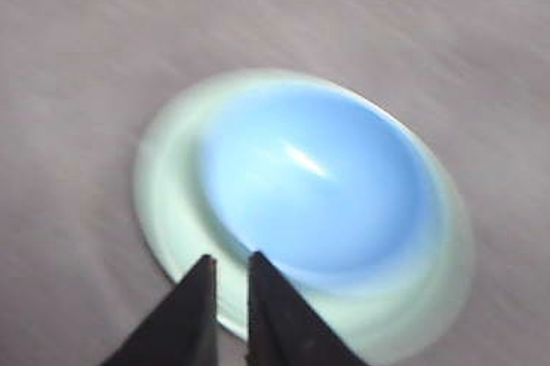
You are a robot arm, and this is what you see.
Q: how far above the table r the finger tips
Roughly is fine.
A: 10 inches
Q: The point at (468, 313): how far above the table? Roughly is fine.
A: 0 inches
